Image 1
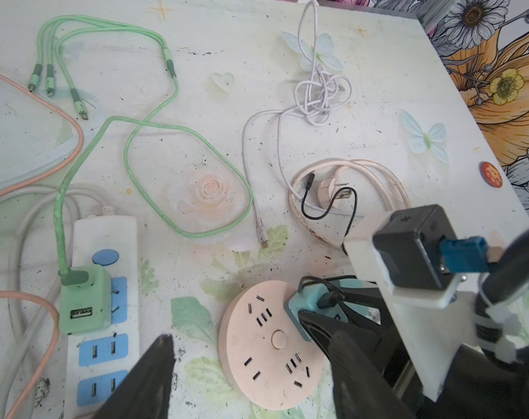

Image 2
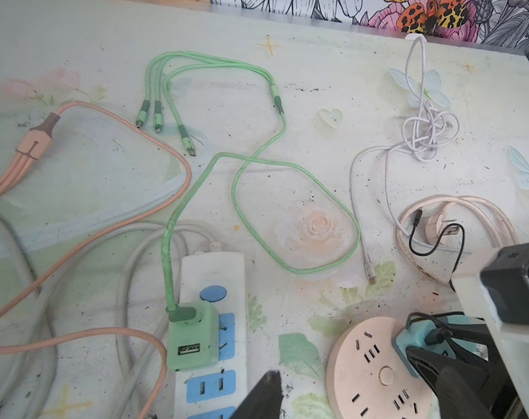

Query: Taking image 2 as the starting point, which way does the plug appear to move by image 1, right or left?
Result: left
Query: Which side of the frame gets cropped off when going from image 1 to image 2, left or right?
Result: right
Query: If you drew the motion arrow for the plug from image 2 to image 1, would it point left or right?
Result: left
